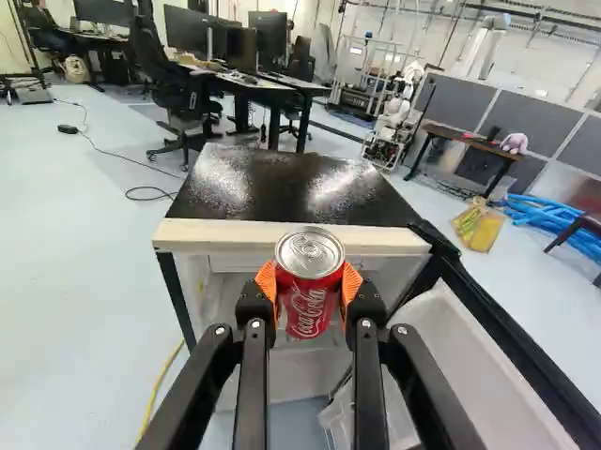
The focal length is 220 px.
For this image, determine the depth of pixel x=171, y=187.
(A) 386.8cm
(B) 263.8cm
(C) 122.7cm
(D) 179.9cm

D

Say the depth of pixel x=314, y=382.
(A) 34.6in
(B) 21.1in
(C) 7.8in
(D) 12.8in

A

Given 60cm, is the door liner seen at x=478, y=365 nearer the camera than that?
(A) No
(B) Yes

B

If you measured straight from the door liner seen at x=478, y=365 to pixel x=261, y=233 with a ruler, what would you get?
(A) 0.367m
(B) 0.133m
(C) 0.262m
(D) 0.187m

A

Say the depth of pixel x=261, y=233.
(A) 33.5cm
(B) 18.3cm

A

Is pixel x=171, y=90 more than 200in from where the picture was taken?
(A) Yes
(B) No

B

